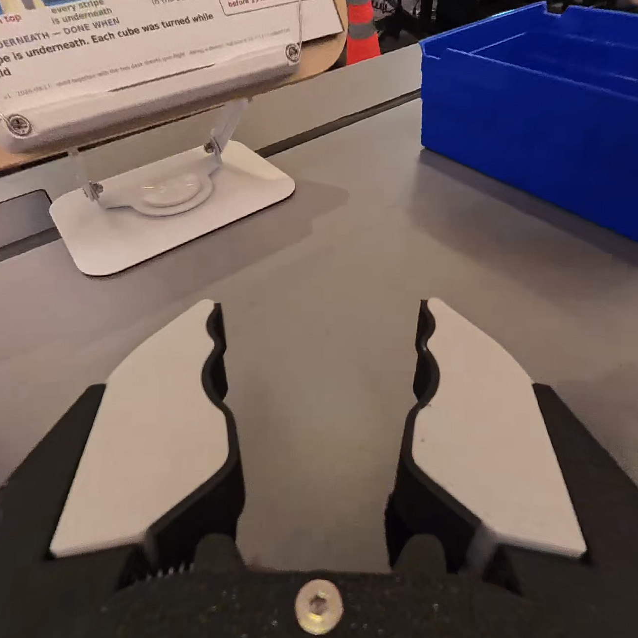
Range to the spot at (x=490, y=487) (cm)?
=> Somewhere near 6.6 cm.
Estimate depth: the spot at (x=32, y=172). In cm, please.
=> Around 49.3 cm.
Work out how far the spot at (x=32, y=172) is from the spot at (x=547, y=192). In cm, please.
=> The distance is about 57.6 cm.
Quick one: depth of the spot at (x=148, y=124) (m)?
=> Close to 0.287 m.
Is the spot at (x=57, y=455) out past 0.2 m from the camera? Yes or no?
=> no
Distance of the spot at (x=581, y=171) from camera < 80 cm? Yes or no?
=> yes
